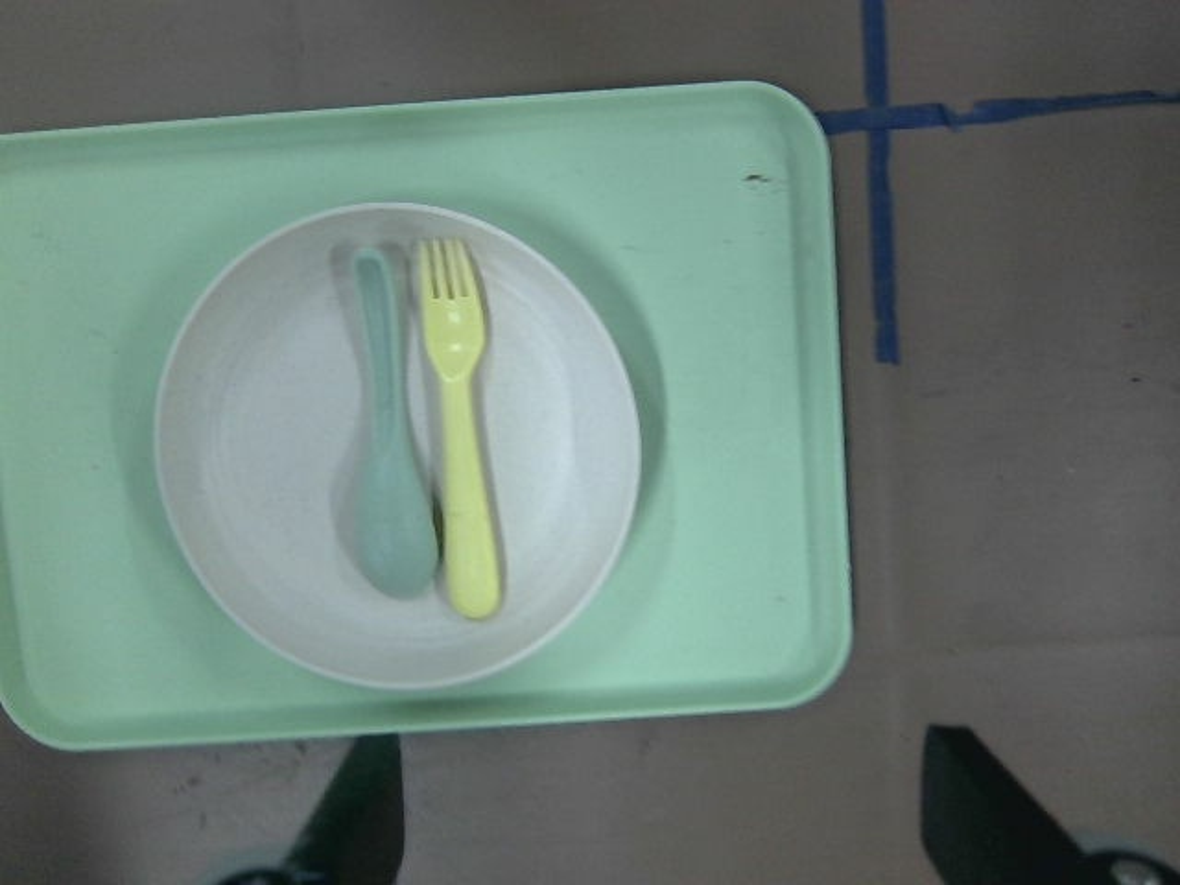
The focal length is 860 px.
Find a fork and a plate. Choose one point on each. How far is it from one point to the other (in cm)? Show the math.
Fork: at (448, 286), depth ~ 35.7 cm
Plate: at (260, 415), depth ~ 36.6 cm
Offset in the image plane ~ 9.8 cm
Depth offset = 36.6 - 35.7 = 0.9 cm
Straight-line distance = sqrt(offset in the image plane**2 + depth offset**2) = sqrt(9.8**2 + 0.9**2) = 9.8 cm
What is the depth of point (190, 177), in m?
0.361
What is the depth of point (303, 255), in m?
0.349
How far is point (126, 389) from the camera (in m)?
0.369
